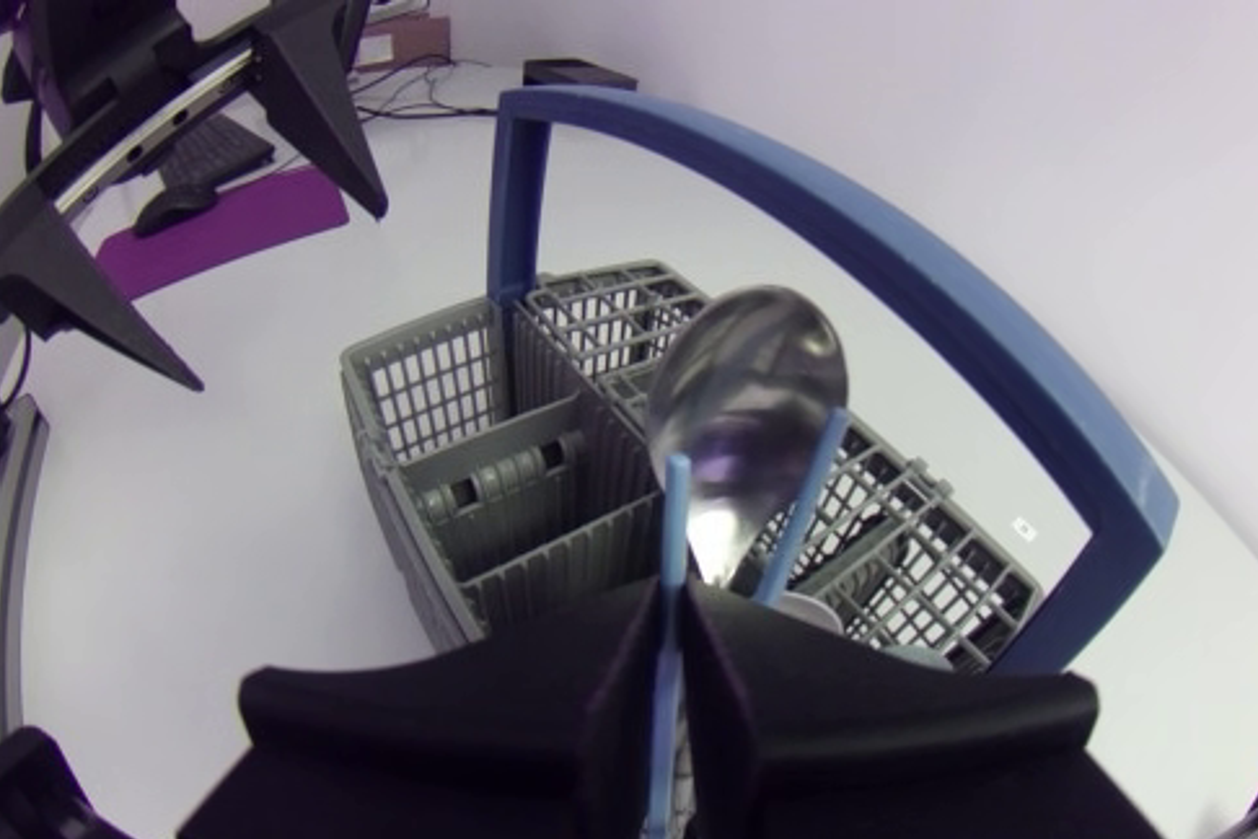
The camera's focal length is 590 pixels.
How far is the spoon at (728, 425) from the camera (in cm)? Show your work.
Actual span: about 3.4 cm
Endpoints: (652, 386), (808, 466)
Apparent span = sqrt((808 - 652)^2 + (466 - 386)^2) = 175 px
Distance = focal length * actual span / apparent span = 590 * 3.4 / 175 = 11.5 cm
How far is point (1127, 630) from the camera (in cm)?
29.2
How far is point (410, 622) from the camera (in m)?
0.245
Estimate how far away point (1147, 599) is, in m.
0.313
